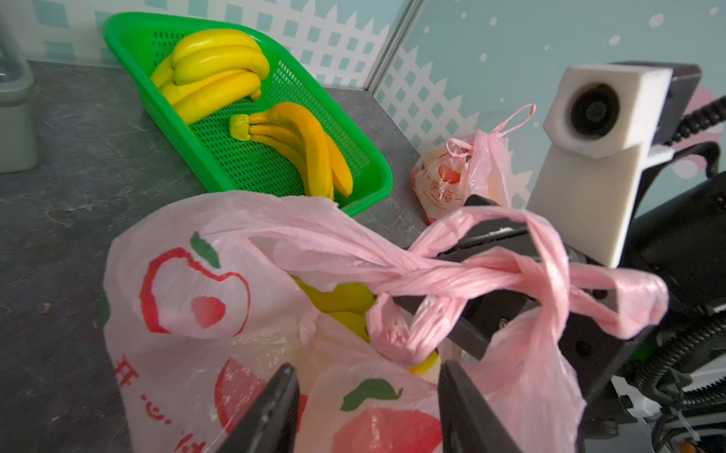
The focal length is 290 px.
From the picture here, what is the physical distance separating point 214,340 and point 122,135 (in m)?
0.39

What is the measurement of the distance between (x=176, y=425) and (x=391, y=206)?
492mm

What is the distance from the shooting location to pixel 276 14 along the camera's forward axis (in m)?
0.59

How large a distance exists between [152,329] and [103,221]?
276 millimetres

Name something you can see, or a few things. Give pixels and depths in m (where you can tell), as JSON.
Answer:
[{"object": "banana", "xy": [342, 299]}, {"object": "counter", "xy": [36, 250], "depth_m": 0.278}, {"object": "bag", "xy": [181, 362]}]

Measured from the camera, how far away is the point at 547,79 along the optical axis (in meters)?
0.60

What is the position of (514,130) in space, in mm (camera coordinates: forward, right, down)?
(656, 342, -203)

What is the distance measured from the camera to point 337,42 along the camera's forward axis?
0.72 meters

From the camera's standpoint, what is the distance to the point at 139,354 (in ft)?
0.43

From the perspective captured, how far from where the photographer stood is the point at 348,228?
113mm

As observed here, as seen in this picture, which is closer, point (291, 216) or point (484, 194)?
point (291, 216)

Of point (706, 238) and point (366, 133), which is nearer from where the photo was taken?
point (706, 238)

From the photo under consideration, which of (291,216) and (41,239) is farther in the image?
(41,239)

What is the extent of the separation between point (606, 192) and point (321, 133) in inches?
14.00

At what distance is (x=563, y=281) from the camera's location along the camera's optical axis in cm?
10.1

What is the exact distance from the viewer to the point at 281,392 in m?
0.08

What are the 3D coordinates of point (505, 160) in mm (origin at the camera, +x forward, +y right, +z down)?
(560, 276, -118)

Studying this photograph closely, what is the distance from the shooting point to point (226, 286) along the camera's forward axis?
0.421ft
